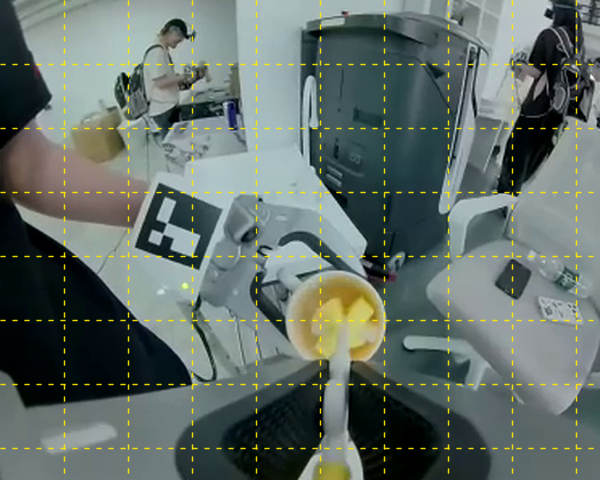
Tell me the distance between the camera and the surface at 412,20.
487 mm

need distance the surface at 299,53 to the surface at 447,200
926 mm

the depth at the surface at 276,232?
217 mm

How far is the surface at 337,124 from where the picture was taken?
851 mm

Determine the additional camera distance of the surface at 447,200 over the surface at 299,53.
150 mm

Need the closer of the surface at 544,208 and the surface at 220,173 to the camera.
the surface at 544,208

